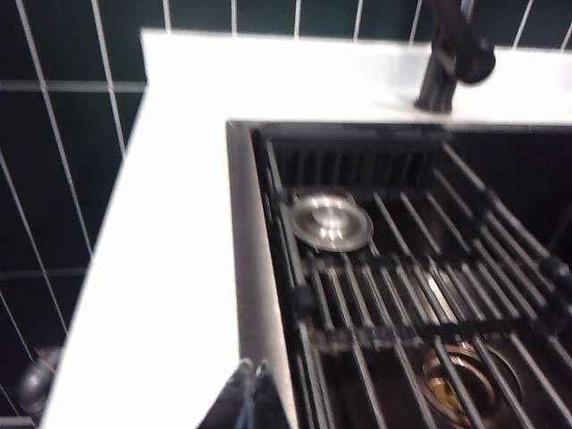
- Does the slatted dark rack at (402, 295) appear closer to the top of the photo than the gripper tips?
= yes
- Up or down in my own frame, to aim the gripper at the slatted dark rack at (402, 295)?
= down
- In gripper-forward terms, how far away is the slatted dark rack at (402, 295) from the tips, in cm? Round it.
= 21
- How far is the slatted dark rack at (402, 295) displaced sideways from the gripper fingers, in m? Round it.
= right 0.10
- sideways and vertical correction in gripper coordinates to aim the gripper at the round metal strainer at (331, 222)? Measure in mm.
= right 43, then down 115
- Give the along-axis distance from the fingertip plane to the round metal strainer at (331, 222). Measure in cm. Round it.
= 27
